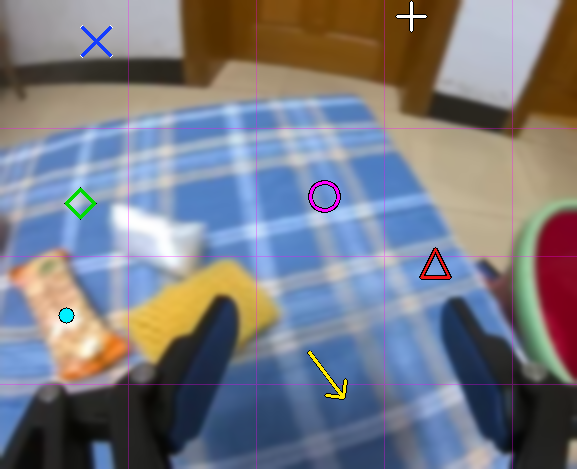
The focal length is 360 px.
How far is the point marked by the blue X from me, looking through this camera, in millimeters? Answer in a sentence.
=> Its depth is about 1205 millimetres.
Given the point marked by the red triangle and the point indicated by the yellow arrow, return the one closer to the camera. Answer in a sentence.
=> Pretty sure it's the point indicated by the yellow arrow.
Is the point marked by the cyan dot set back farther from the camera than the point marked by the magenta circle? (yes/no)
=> No
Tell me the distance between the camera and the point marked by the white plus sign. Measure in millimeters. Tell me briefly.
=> About 1139 millimetres from the camera.
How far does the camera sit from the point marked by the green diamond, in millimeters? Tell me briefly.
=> Approximately 262 millimetres.
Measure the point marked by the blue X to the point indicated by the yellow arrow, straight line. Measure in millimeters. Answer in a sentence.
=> That's roughly 1611 millimetres.
